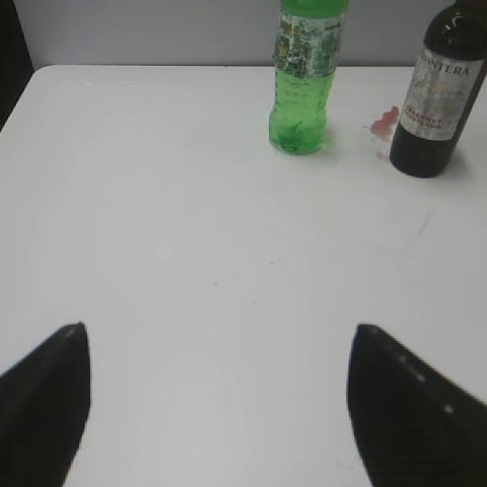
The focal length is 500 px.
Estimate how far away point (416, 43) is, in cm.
62.9
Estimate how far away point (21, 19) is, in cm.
62.8
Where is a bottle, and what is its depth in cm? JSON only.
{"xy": [441, 92], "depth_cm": 42.6}
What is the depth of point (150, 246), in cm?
44.8
